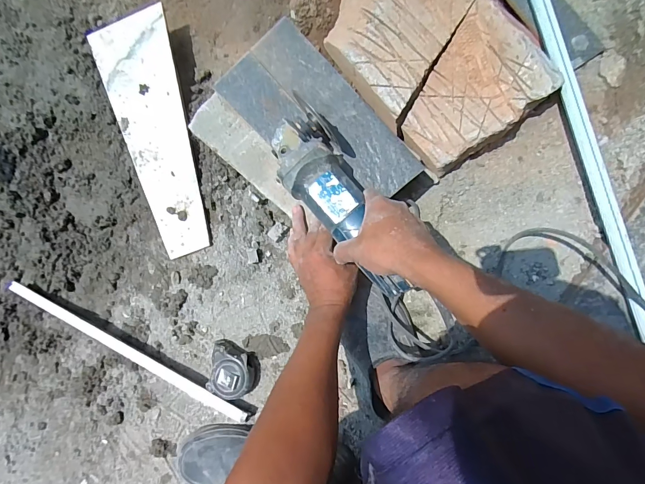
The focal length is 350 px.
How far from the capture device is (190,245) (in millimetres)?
608

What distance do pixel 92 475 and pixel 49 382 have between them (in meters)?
0.179

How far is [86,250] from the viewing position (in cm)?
64.1

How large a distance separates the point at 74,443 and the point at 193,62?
699mm

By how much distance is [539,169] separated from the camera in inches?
20.98

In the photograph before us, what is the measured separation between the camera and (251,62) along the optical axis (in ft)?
1.687

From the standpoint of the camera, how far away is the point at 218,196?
598 millimetres

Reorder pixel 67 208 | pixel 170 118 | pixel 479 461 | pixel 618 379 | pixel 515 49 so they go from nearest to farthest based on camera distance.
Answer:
pixel 479 461 → pixel 618 379 → pixel 515 49 → pixel 170 118 → pixel 67 208

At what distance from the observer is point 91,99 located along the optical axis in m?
0.645

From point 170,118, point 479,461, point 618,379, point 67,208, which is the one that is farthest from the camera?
point 67,208

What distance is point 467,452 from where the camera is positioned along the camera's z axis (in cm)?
12.3

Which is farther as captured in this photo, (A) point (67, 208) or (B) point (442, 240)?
(A) point (67, 208)

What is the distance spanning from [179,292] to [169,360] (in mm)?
119

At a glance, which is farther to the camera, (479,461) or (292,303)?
(292,303)

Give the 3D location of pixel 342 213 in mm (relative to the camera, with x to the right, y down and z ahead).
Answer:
(24, -33, 411)

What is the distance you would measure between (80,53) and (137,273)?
1.364ft

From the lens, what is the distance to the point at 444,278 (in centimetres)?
31.1

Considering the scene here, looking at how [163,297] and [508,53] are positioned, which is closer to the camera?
[508,53]

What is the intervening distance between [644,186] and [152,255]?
0.775 m

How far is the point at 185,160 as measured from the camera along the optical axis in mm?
593

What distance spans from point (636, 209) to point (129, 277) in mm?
806

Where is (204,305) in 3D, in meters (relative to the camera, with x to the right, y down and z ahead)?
(-0.202, 0.109, 0.604)

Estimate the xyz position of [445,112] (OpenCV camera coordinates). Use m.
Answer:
(0.174, -0.183, 0.497)
